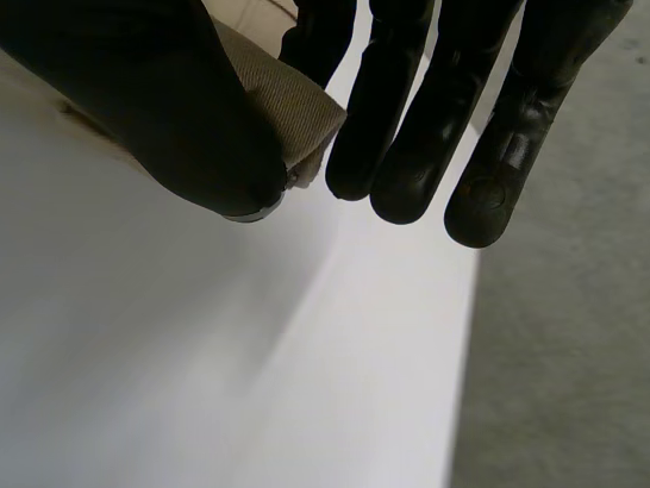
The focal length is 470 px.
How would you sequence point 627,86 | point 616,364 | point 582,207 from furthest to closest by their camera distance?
point 616,364 → point 582,207 → point 627,86

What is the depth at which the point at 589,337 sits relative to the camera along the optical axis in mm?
792

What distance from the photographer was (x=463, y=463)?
43.42 inches

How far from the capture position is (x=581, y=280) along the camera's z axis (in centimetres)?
73.9

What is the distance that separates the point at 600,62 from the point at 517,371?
57.2 centimetres

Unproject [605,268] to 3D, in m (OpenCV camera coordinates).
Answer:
(0.434, 0.038, 0.714)

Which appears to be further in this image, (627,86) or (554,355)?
(554,355)

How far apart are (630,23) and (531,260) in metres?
0.359

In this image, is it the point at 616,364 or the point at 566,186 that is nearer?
the point at 566,186

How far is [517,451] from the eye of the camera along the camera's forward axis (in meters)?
1.017

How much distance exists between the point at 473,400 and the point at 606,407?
245 millimetres

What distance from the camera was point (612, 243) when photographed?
68.8 centimetres

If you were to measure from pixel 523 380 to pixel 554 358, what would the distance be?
0.083 metres

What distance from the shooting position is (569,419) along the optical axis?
0.912m

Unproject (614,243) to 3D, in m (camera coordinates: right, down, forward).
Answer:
(0.433, -0.001, 0.688)

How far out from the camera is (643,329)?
0.749 meters

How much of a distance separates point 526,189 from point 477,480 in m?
0.780

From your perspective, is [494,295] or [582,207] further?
[494,295]

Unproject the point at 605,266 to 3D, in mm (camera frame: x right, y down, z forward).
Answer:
(434, 34, 713)

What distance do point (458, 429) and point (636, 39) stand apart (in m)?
0.828

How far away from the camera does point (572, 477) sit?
3.289 ft

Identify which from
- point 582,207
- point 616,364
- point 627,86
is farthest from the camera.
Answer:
point 616,364

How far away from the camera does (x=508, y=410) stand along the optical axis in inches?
37.63
